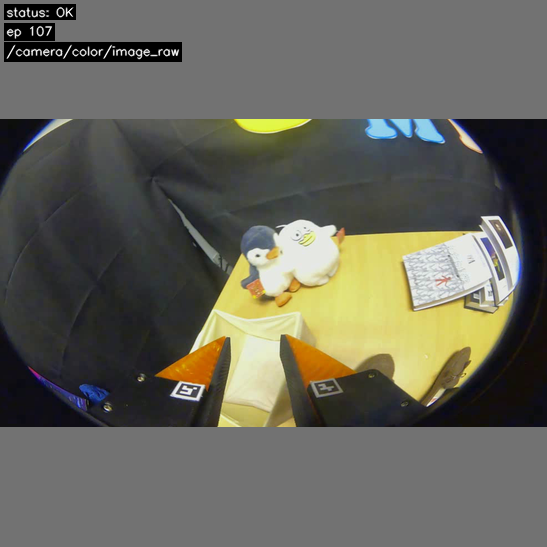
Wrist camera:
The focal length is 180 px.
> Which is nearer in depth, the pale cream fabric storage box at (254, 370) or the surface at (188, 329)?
the pale cream fabric storage box at (254, 370)
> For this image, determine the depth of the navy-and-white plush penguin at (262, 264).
17.3 in
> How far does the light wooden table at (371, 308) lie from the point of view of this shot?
15.9 in
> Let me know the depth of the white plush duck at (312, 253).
17.2 in
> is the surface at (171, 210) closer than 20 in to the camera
no
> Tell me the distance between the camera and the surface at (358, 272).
19.3 in
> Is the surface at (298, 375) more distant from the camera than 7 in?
no
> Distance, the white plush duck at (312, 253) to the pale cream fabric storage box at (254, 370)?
14.3 in
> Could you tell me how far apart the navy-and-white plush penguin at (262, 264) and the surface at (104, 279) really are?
26.8 in
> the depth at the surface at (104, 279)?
20.6 in
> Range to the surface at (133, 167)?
20.4 in
